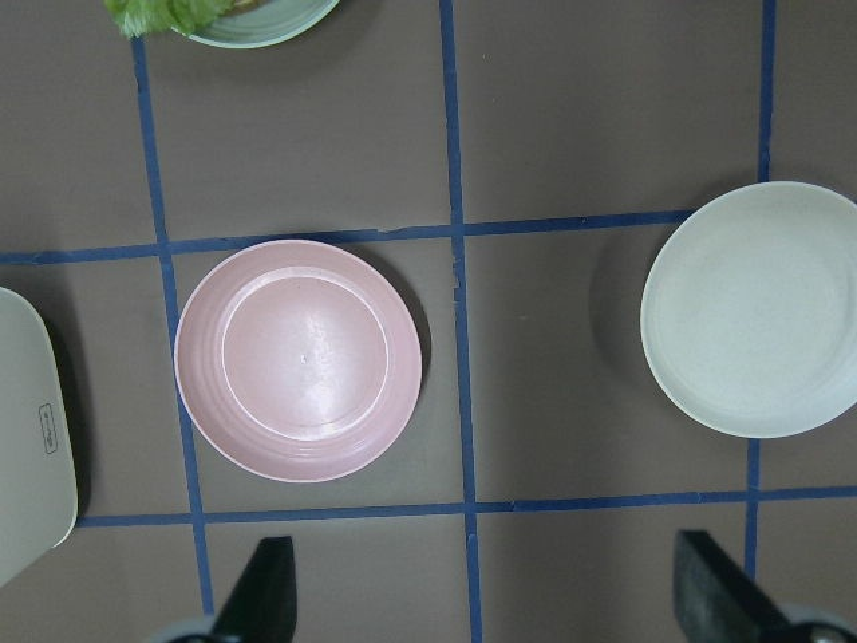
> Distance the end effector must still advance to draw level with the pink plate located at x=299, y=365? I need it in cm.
That'd be 36.6 centimetres.
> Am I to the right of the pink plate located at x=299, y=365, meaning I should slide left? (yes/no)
Yes.
